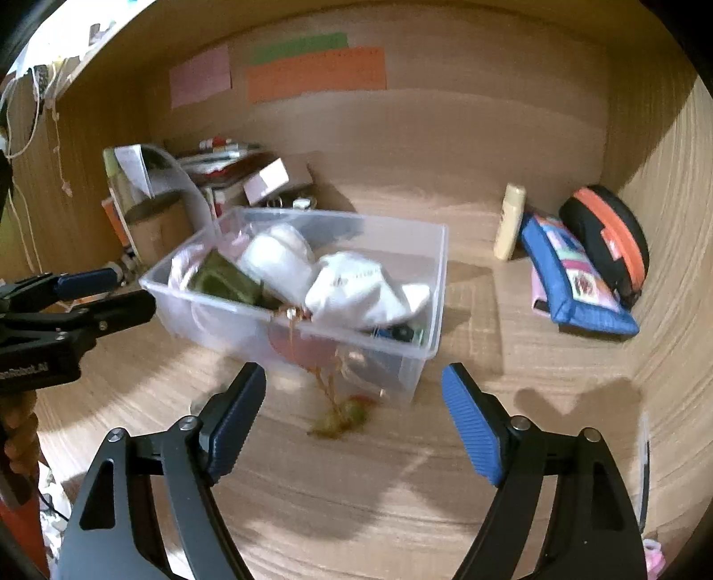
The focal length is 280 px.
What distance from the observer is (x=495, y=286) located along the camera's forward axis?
11.51 inches

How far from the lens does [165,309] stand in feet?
0.713

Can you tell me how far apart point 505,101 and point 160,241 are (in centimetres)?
45.5

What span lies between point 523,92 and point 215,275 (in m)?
0.403

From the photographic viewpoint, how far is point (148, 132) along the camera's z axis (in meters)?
0.365

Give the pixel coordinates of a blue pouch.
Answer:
(575, 277)

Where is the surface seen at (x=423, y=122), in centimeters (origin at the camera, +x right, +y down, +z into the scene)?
(9.1, -22.5, 29.5)

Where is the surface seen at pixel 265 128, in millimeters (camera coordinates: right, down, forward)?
(-132, -255, 347)

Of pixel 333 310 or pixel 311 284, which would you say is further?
pixel 311 284

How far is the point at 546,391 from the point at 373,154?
347 mm

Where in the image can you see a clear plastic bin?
(439, 286)

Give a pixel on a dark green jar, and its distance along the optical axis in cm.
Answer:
(223, 279), 19.3 cm

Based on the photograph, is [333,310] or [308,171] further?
[308,171]

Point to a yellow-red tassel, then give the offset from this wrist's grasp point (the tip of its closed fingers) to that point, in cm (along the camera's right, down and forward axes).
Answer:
[341,413], offset (-0.9, 4.3, 4.7)

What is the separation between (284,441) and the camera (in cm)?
17.2

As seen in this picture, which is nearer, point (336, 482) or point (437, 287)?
point (336, 482)

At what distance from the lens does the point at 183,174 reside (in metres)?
0.274

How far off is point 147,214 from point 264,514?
344mm

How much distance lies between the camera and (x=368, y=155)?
345 mm

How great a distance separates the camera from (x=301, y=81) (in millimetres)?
291

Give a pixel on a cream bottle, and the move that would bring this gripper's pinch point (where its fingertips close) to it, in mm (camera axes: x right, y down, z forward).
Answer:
(510, 223), offset (196, -127, 165)

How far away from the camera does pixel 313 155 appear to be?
1.189ft

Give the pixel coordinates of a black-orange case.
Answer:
(611, 237)
